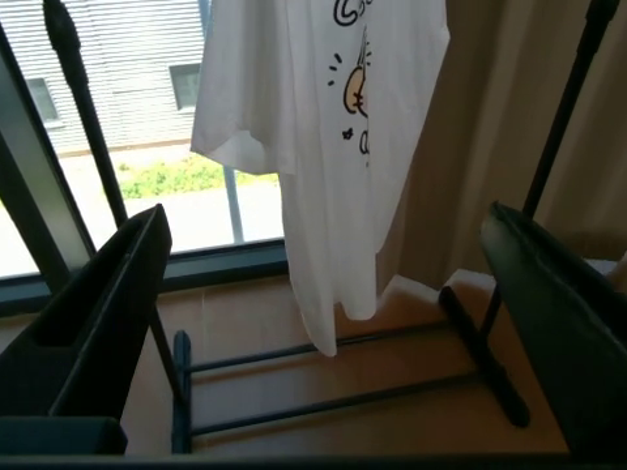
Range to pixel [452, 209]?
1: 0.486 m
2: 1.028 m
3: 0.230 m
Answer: 2
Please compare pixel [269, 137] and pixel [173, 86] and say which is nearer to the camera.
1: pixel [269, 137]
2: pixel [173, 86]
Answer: 1
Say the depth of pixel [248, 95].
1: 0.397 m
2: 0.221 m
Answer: 1
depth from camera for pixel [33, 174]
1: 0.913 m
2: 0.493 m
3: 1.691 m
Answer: 1
